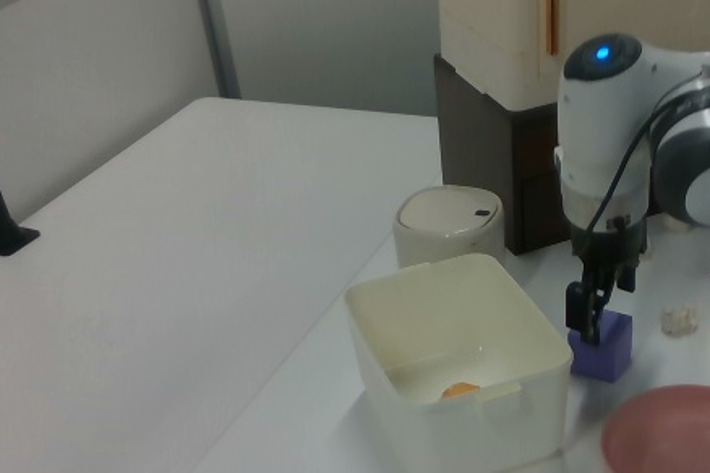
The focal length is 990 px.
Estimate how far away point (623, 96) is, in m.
0.87
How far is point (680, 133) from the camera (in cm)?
85.8
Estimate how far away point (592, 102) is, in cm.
87.7
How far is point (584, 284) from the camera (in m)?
1.04
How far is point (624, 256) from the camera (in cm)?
102.6
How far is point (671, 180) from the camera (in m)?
0.85
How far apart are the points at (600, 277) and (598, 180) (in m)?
0.14
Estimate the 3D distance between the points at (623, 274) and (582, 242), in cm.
14.4
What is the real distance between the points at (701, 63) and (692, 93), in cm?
4.1
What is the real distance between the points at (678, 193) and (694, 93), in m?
0.10
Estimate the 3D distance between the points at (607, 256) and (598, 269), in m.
0.02
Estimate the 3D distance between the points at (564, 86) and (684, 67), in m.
0.11
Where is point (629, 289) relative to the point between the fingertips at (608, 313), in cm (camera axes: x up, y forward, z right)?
2.9, 1.7, 2.7
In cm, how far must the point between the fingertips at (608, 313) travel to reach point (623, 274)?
4.9
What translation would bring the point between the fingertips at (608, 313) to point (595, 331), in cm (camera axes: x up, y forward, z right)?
-2.1, -4.7, -2.2
